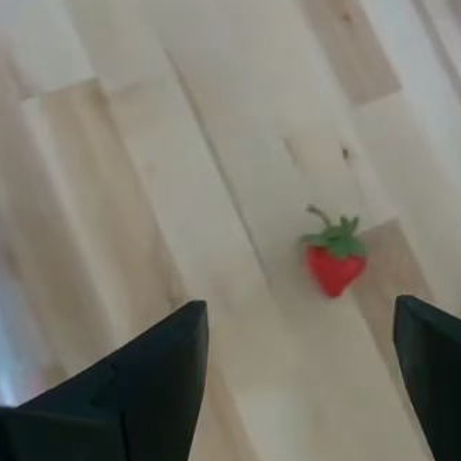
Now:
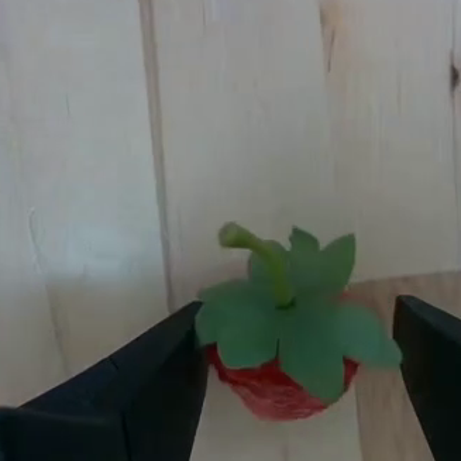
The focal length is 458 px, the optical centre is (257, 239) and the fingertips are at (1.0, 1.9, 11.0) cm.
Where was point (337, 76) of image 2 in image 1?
[300, 164]
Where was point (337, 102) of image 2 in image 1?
[303, 175]
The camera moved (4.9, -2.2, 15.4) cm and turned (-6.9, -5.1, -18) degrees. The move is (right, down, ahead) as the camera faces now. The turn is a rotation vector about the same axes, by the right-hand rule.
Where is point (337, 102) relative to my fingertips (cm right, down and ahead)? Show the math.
Match in image 1: (303, 175)
Lens distortion: small
With the camera's turn undone = (303, 175) rotated by (6.9, 5.1, 18) degrees = (373, 142)
Parallax in y = 142 - 102 = 40 px
Pixels from centre = 142 - 239 = -97 px
Depth = (focal length * move down - pixels from centre * move ahead) / parallax = (458 * (-2.2) - (-97) * 15.4) / 40 = (-1007.6 - (-1493.8)) / 40 = 486.2 / 40 = 12.2 cm
Right of the camera = (x - centre x) * depth / focal length = (337 - 257) * 12.2 / 458 = 2.1 cm
Down from the camera = (y - centre y) * depth / focal length = (102 - 239) * 12.2 / 458 = -3.6 cm
From the fingertips = (right, down, depth) - fingertips = (2.1, -3.6, 12.2) - (1.0, 1.9, 11.0) = (1.1, -5.5, 1.2) cm
Between the fingers? no
